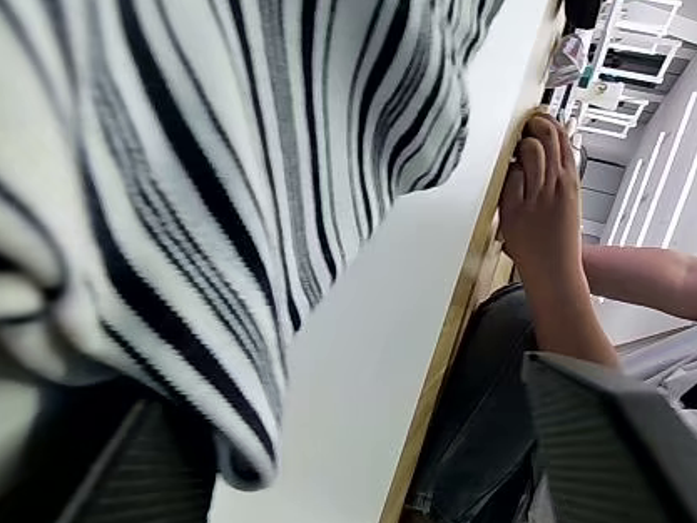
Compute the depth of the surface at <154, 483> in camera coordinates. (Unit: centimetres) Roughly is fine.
Somewhere near 7cm.
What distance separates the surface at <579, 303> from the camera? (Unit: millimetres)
That's 555mm.
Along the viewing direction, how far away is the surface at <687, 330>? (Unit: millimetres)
It's roughly 784mm from the lens.
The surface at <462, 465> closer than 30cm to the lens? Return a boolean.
False
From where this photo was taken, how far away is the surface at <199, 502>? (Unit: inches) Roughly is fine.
Close to 3in.
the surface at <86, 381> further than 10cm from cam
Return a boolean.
False
